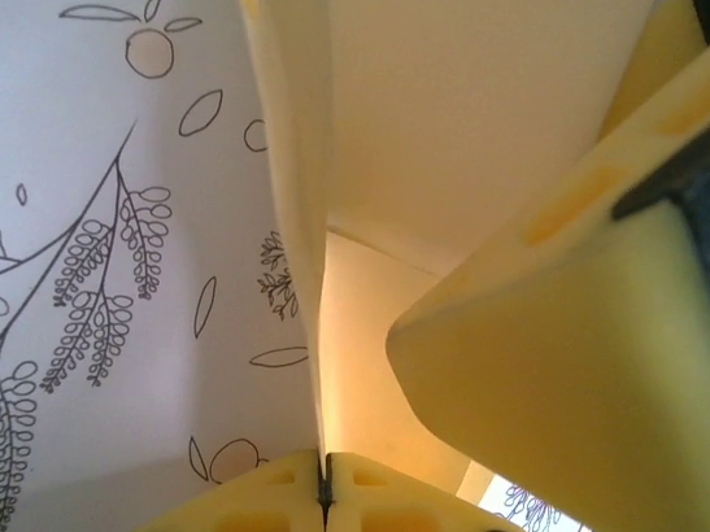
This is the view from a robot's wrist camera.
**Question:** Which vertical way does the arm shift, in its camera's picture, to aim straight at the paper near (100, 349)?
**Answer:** up

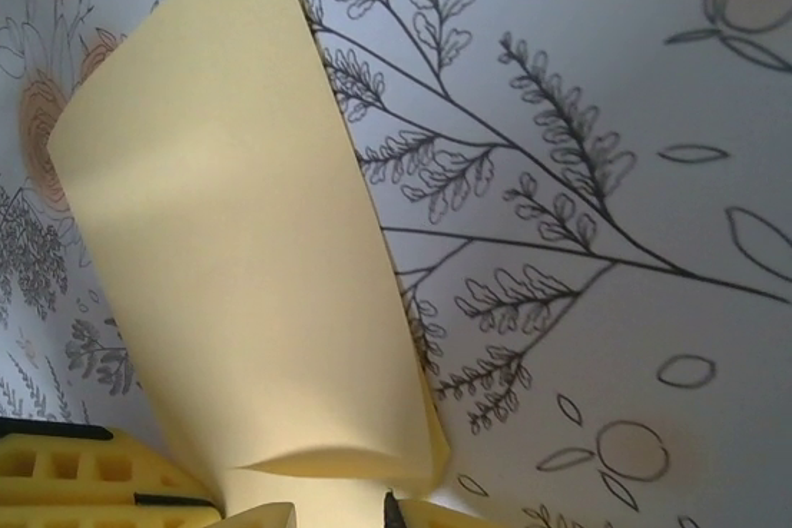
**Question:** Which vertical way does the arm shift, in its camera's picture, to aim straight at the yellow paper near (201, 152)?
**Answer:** up

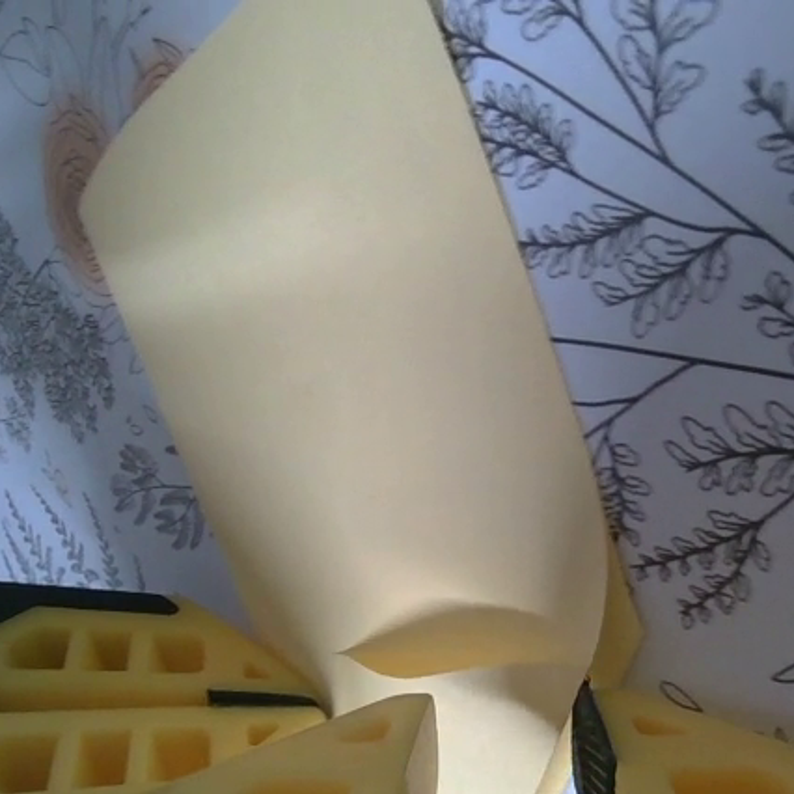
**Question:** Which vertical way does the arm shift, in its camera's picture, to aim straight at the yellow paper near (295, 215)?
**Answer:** up

